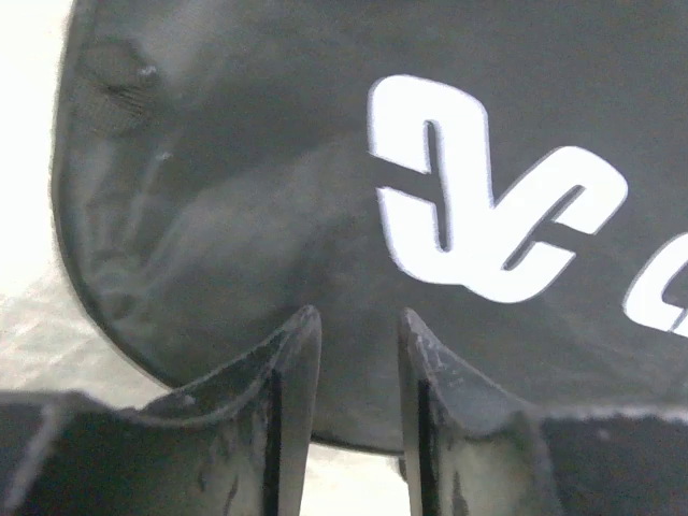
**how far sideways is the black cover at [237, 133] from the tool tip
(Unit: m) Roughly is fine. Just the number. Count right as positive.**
-0.04

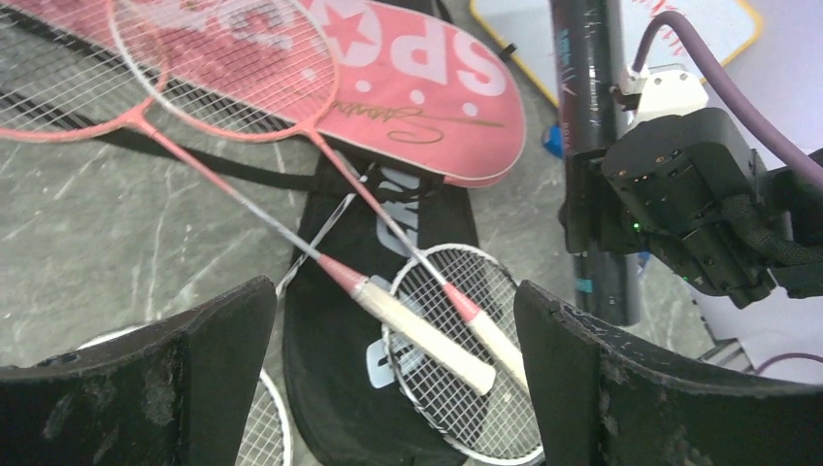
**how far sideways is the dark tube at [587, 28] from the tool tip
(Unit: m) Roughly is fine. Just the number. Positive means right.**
0.16

